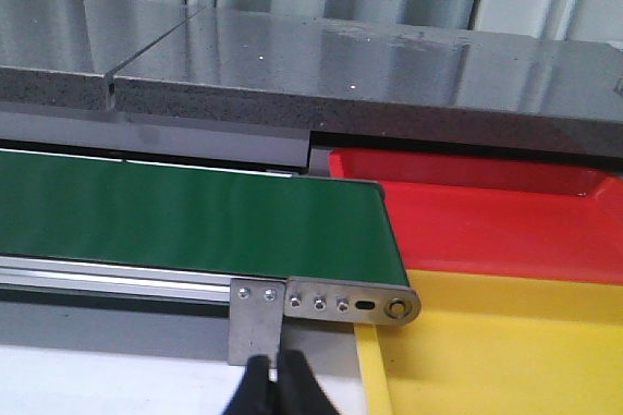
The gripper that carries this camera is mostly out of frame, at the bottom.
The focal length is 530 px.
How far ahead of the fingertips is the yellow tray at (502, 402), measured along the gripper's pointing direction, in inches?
Roughly 7.3 in.
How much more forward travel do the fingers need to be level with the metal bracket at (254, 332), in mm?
Roughly 200 mm.
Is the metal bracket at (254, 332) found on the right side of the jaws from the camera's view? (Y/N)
N.
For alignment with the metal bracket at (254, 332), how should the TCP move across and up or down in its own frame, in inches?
Left: 0.6 in and down: 3.8 in.
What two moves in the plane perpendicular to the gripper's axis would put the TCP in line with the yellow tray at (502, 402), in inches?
Right: 5.5 in and down: 5.4 in.
